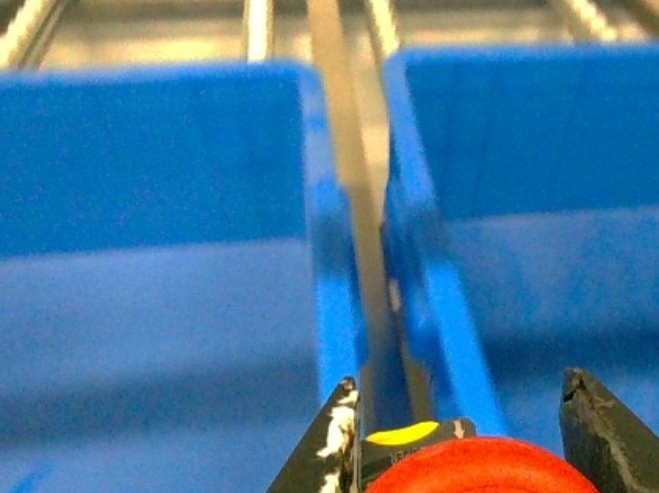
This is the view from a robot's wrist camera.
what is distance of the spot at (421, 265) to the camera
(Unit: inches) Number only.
11.3
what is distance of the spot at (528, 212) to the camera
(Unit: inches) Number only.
20.4
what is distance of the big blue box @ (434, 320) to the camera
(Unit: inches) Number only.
10.5
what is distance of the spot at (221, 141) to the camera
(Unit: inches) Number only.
17.4
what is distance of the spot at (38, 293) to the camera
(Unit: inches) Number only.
19.5
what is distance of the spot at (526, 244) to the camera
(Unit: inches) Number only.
19.8
